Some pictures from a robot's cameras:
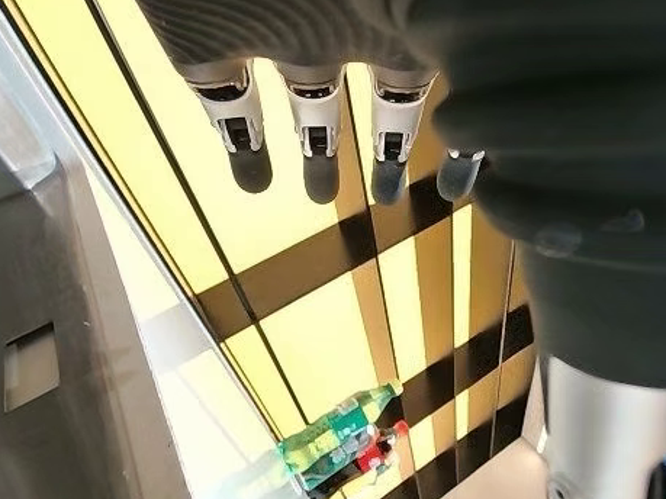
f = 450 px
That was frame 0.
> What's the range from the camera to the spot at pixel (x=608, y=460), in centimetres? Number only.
8.7
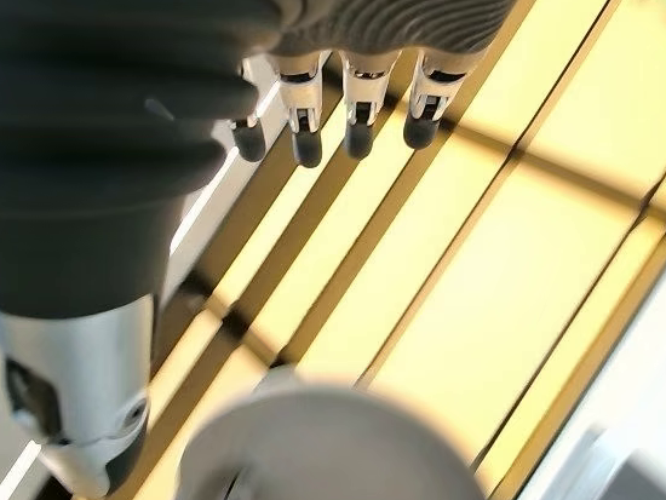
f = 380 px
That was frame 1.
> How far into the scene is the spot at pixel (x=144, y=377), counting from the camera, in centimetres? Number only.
7.4
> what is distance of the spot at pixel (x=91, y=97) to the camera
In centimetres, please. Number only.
4.2
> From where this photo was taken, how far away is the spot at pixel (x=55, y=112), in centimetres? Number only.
4.1
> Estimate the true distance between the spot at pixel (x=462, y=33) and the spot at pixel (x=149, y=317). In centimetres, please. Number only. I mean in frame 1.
8.1
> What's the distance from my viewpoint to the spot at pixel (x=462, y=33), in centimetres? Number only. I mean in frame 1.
7.8
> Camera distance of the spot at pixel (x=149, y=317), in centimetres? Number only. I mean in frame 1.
6.8
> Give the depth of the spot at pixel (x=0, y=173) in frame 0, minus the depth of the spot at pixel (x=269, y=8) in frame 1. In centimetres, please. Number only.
24.8
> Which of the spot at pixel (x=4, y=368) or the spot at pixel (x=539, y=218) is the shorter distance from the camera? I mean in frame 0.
spot at pixel (x=539, y=218)
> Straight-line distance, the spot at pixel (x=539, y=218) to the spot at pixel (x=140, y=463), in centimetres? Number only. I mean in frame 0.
14.3
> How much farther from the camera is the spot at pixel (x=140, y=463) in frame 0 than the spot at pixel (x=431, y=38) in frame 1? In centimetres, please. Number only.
6.6
